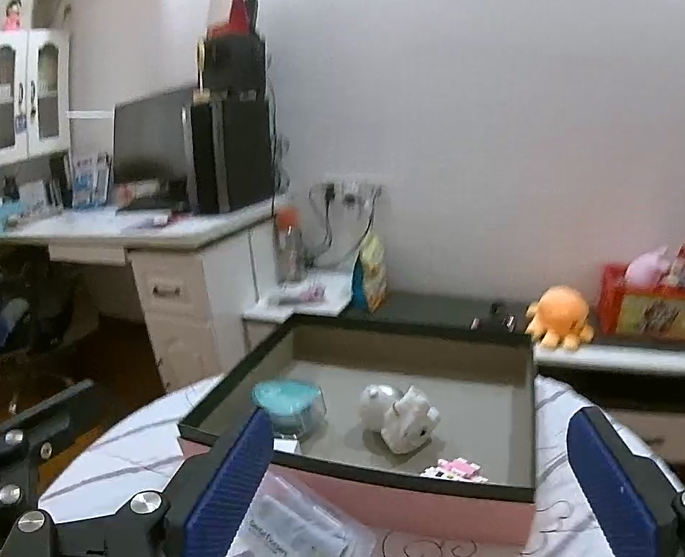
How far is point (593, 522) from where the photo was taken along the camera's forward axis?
0.828ft

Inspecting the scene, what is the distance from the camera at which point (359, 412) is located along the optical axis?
1.263 feet

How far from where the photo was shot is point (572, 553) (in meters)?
0.231

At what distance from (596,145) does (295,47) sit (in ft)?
3.501

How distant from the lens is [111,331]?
2.336 meters

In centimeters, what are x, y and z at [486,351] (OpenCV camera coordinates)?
(15.3, 7.8, 45.4)

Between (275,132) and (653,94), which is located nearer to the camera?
(653,94)

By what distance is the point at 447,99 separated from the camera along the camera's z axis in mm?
1291

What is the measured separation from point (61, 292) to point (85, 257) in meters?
0.549

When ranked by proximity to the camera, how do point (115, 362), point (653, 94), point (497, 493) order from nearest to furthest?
point (497, 493), point (653, 94), point (115, 362)

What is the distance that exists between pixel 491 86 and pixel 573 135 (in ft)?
0.969

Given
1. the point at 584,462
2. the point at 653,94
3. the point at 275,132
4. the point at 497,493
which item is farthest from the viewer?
the point at 275,132

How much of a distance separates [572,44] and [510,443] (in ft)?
4.103

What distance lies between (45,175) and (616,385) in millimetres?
2848

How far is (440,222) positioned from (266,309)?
2.058ft

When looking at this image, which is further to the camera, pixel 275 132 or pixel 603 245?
pixel 275 132

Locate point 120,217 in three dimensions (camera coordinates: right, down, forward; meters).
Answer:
(-0.889, -0.244, 1.600)

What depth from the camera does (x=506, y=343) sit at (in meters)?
0.446

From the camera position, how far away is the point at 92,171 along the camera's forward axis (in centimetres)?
199.1

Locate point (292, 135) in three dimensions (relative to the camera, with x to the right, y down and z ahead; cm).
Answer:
(-19.2, -50.9, 153.8)

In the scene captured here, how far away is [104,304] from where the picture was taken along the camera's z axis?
7.812ft

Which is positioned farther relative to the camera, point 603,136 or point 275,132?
point 275,132

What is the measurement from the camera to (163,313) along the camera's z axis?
1.301 metres
